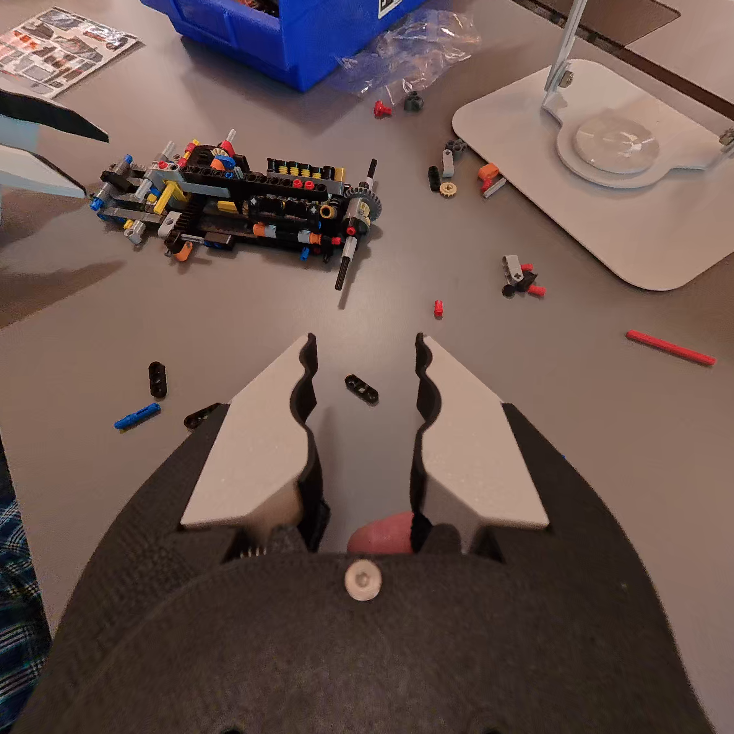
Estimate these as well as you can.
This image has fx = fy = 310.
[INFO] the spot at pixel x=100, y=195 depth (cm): 22.8
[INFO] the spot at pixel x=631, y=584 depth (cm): 5.3
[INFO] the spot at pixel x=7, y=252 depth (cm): 23.2
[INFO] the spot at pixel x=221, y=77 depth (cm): 30.7
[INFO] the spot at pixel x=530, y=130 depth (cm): 26.0
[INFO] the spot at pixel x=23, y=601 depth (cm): 17.4
